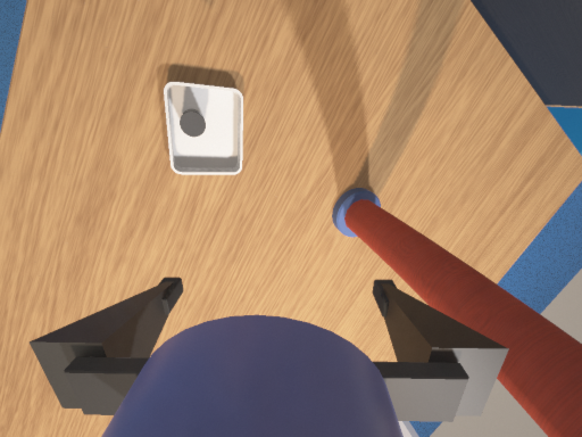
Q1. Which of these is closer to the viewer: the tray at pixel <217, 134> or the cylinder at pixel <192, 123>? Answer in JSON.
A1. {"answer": "cylinder"}

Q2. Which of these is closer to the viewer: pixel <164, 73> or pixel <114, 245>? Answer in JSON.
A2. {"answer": "pixel <164, 73>"}

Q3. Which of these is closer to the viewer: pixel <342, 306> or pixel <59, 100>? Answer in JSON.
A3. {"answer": "pixel <59, 100>"}

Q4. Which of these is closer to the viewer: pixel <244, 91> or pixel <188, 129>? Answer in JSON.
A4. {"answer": "pixel <188, 129>"}

